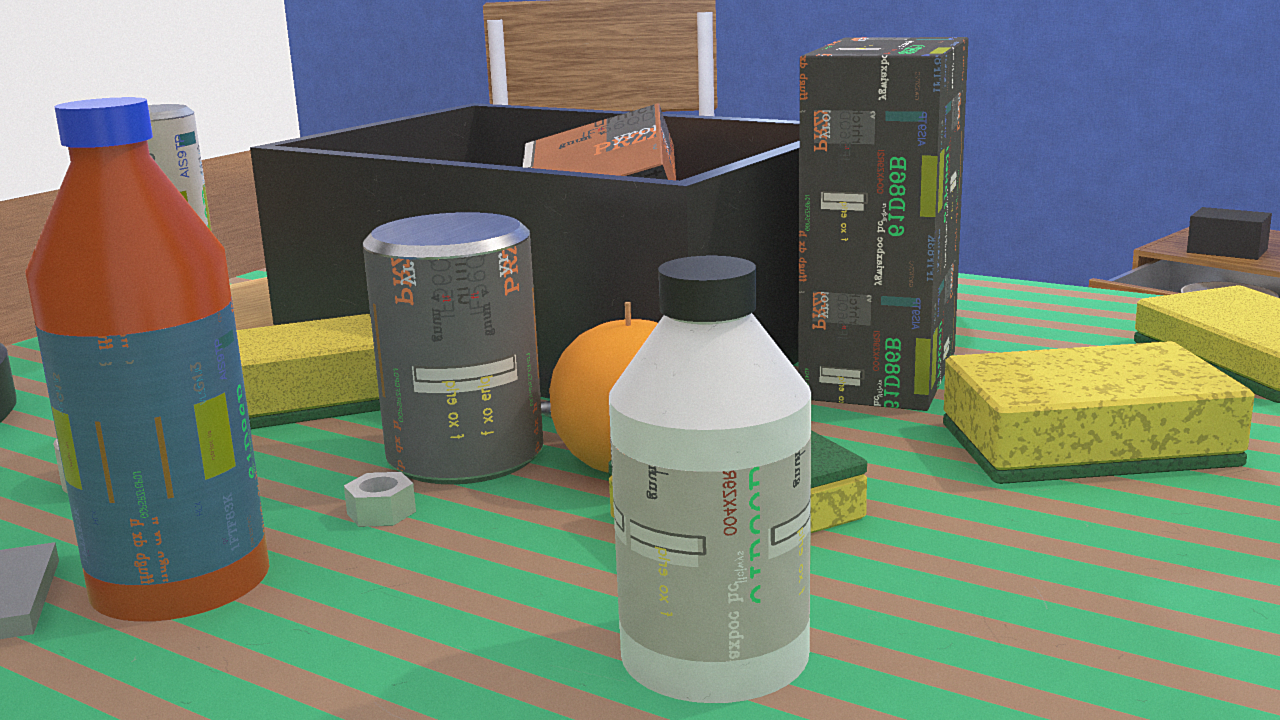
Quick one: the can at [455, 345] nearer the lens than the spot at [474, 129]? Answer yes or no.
yes
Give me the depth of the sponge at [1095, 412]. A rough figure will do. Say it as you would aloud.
five hundred fifty-three millimetres
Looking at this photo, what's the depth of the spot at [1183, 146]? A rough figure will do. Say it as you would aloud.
two thousand nine hundred twelve millimetres
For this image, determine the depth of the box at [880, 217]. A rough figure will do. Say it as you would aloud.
six hundred twenty-three millimetres
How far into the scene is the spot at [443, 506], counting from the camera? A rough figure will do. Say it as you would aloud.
five hundred fifty-nine millimetres
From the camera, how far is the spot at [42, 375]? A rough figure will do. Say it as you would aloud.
seven hundred fifty-one millimetres
